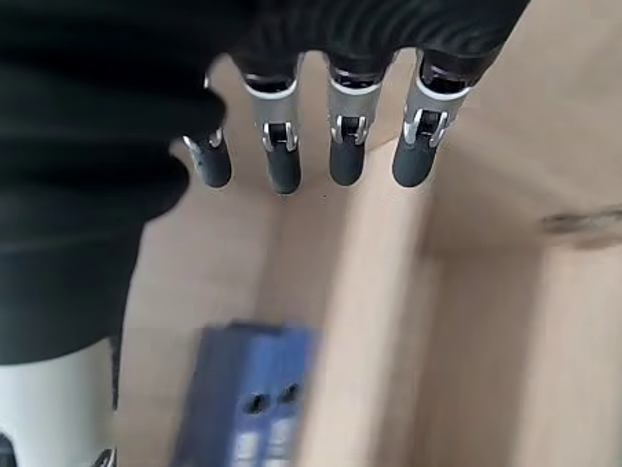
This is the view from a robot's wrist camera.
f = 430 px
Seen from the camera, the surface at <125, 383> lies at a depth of 20.0 in.
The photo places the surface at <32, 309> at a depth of 1.9 in.
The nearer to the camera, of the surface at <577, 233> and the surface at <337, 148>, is the surface at <337, 148>.
